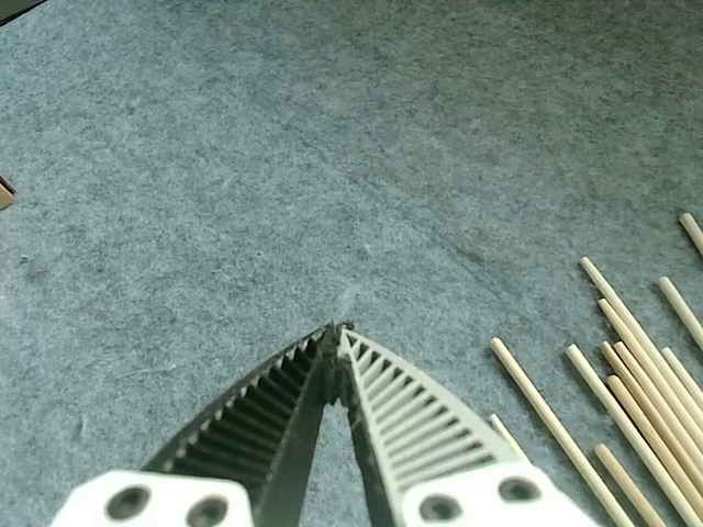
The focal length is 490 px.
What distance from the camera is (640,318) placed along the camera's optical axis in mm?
244

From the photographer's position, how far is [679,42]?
338 millimetres

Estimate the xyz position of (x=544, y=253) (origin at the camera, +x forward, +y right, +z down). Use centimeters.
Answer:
(26.0, 10.1, -0.6)

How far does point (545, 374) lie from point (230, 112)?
9.04 inches

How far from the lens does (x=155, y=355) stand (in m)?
0.233

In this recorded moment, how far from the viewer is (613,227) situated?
268 mm

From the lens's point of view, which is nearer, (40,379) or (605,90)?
(40,379)

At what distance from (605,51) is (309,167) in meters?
0.218

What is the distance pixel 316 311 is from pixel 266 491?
0.164 m

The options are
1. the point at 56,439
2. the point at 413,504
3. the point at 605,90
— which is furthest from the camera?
the point at 605,90

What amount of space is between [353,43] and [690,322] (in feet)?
0.842

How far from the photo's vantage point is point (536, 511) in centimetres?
7.1

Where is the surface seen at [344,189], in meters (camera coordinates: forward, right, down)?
(0.278, -0.004, -0.042)

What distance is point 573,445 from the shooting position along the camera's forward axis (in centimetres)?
21.3

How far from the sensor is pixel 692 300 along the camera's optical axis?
0.816 feet

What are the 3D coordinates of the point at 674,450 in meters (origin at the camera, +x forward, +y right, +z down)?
(0.212, 0.138, 0.080)

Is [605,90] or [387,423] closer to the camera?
[387,423]

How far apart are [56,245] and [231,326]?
0.344 ft

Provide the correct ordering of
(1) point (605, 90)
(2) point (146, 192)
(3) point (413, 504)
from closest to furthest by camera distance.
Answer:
(3) point (413, 504) → (2) point (146, 192) → (1) point (605, 90)

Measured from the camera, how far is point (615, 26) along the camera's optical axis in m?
0.345

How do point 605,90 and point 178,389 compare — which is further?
point 605,90

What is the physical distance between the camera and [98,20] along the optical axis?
1.117ft

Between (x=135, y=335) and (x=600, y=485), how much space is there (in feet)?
0.707
